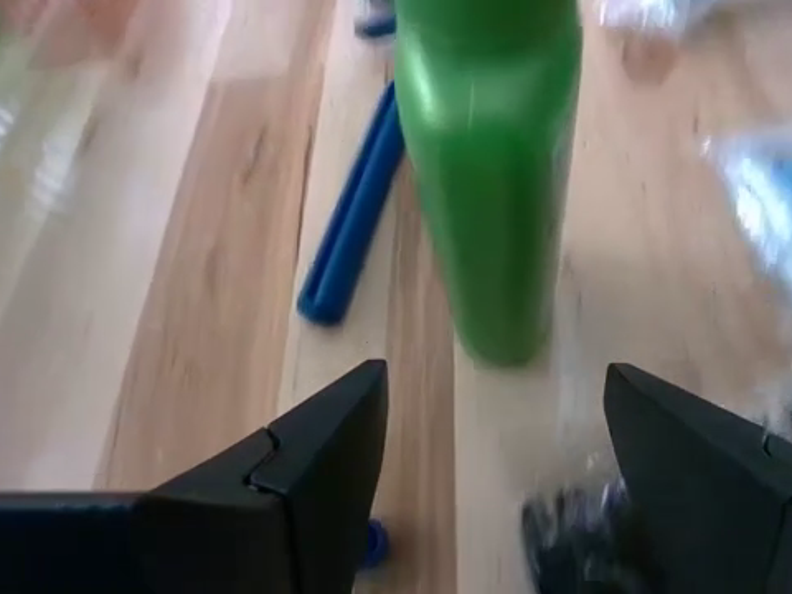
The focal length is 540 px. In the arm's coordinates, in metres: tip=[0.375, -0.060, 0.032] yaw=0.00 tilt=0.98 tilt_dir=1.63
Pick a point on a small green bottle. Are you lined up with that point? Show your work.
Small green bottle: at (487, 165)
Going straight down, the gripper lands at: (501, 427)
Offset right in the image ≈ -0.001 m
Offset up in the image ≈ 0.006 m
Image right, in the arm's axes = (cos(yaw), sin(yaw)) = (cos(0.00), sin(0.00)) = (1.000, 0.000)
Image up, in the arm's axes = (-sin(yaw), cos(yaw)) = (0.000, 1.000)
Move = offset right × image right + offset up × image up = -0.001 × (1.000, 0.000) + 0.006 × (0.000, 1.000) = (-0.001, 0.006) m
New position = tip + move = (0.375, -0.060) + (-0.001, 0.006) = (0.374, -0.054) m
Length of the move = √((-0.001)² + 0.006²) = 0.006 m
Lined up (within 0.02 m)? 0.006 < 0.02, so yes
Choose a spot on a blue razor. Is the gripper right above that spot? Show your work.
Blue razor: at (352, 208)
Going straight down, the gripper lands at: (501, 427)
Offset right in the image ≈ -0.040 m
Offset up in the image ≈ 0.063 m
Image right, in the arm's axes = (cos(yaw), sin(yaw)) = (cos(0.00), sin(0.00)) = (1.000, 0.000)
Image up, in the arm's axes = (-sin(yaw), cos(yaw)) = (0.000, 1.000)
Move = offset right × image right + offset up × image up = -0.040 × (1.000, 0.000) + 0.063 × (0.000, 1.000) = (-0.040, 0.063) m
New position = tip + move = (0.375, -0.060) + (-0.040, 0.063) = (0.335, 0.003) m
Length of the move = √((-0.040)² + 0.063²) = 0.075 m
Lined up (within 0.02 m)? 0.075 ≥ 0.02, so no
